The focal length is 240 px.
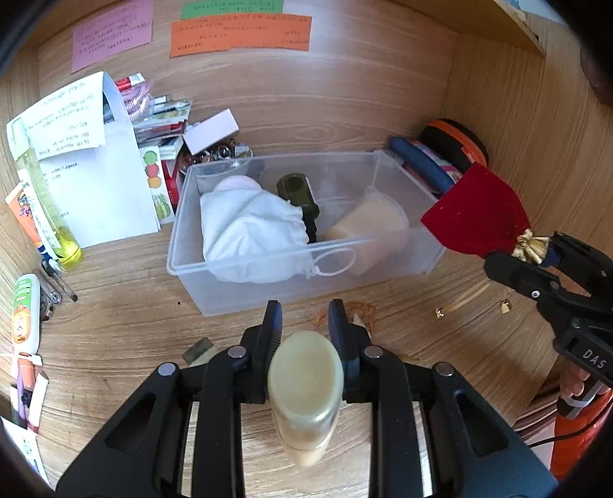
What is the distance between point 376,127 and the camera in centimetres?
40.1

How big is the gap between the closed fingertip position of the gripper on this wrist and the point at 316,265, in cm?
5.4

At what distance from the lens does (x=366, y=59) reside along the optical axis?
295mm

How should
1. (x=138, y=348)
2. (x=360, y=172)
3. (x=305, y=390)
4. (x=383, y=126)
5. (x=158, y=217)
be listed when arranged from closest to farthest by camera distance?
1. (x=305, y=390)
2. (x=138, y=348)
3. (x=158, y=217)
4. (x=360, y=172)
5. (x=383, y=126)

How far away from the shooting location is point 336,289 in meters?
0.22

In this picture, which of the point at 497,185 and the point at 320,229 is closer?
the point at 497,185

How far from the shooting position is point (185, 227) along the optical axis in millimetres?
180

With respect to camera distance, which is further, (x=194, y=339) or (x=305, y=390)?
(x=194, y=339)

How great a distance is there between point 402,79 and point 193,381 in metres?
0.51

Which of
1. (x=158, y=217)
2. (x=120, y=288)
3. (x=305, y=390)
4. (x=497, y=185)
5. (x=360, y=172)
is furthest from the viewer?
(x=360, y=172)

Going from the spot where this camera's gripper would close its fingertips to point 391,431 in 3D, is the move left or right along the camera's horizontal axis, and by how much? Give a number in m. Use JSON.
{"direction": "right", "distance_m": 0.022}

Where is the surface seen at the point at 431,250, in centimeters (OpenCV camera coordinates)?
(12.9, 0.2, 22.0)

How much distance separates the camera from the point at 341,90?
1.092 feet

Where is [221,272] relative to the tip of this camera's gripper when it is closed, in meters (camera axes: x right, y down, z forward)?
(-0.058, -0.018, 0.022)

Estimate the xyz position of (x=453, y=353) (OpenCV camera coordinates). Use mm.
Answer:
(142, 102, 180)

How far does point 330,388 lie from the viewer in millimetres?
62

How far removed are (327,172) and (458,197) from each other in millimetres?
189

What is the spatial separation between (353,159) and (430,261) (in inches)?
6.42

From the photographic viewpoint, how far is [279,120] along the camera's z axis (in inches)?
13.54

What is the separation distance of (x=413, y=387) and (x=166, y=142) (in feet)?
1.04

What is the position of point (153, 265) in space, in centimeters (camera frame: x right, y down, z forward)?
(-17.3, 1.9, 22.4)

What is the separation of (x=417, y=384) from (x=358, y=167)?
0.29 metres

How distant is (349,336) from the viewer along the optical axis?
86mm

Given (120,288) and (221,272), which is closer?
(221,272)

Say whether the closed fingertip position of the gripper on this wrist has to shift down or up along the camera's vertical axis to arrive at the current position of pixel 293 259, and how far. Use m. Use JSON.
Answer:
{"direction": "up", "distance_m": 0.027}

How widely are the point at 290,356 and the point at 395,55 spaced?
1.553 ft

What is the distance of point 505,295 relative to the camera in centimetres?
23.1
